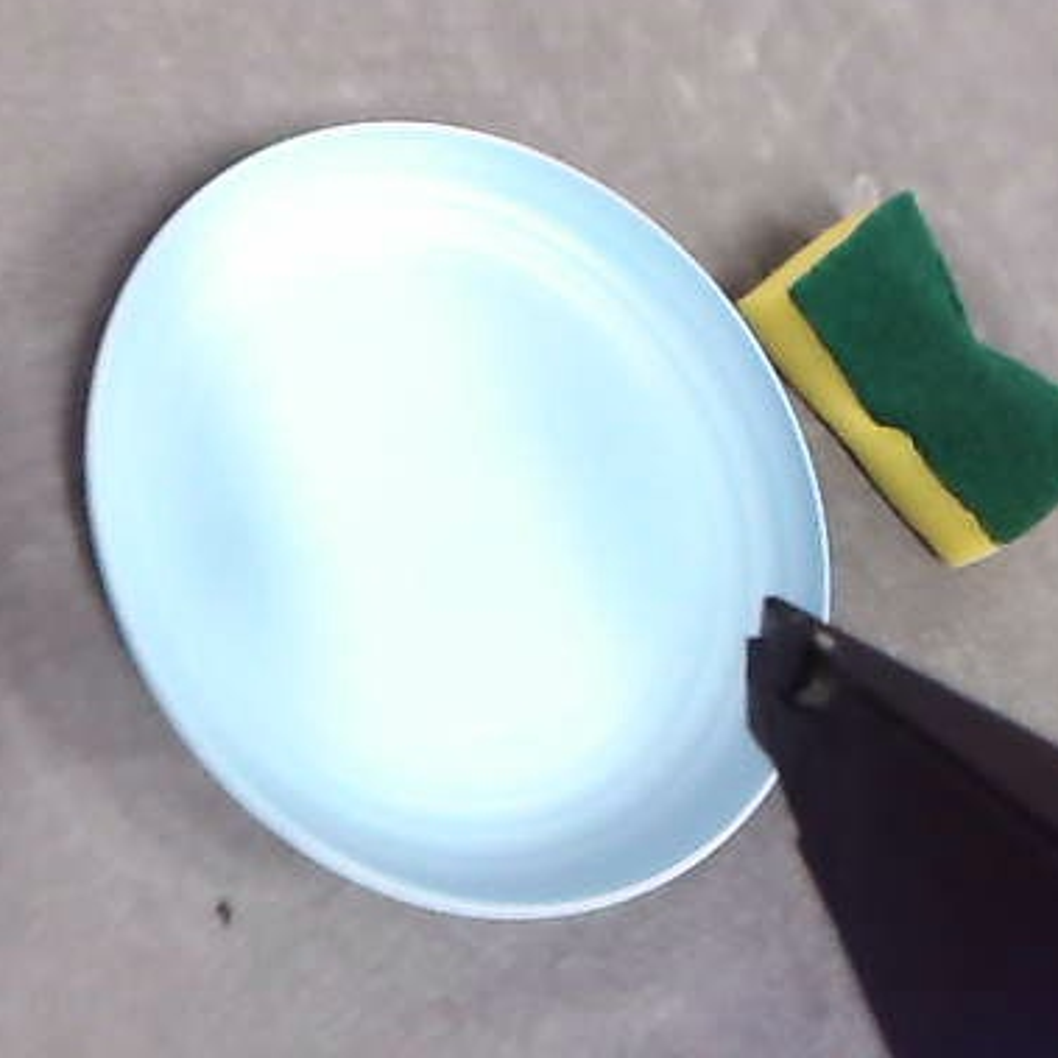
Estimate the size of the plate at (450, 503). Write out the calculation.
Real size ≈ 20.2 cm
Opposite edges: (232, 168), (680, 873)
Size in the image = sqrt((680 - 232)^2 + (873 - 168)^2) = 835 px
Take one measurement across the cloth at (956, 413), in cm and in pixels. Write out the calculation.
Real size ≈ 10.6 cm
Opposite edges: (809, 243), (1046, 518)
Size in the image = sqrt((1046 - 809)^2 + (518 - 243)^2) = 363 px
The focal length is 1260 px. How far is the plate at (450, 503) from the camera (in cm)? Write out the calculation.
Distance = focal length * real size / size in the image = 1260 * 20.2 / 835 = 30.5 cm
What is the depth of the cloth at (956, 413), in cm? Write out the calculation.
Distance = focal length * real size / size in the image = 1260 * 10.6 / 363 = 36.8 cm
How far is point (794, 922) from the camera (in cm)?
32.3
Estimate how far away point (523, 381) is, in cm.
35.1
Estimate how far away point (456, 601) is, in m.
0.317
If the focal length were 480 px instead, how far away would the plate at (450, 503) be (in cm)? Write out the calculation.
Distance = focal length * real size / size in the image = 480 * 20.2 / 835 = 11.6 cm
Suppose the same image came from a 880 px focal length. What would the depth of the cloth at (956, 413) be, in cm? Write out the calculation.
Distance = focal length * real size / size in the image = 880 * 10.6 / 363 = 25.7 cm
